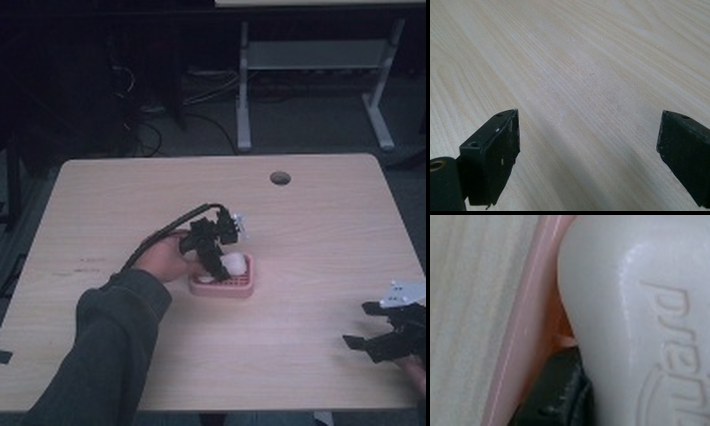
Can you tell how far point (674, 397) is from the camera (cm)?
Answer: Roughly 7.0 cm.
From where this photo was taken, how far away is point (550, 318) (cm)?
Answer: Roughly 10.7 cm.
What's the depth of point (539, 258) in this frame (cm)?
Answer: Roughly 11.0 cm.
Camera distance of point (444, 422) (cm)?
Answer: Roughly 14.3 cm.
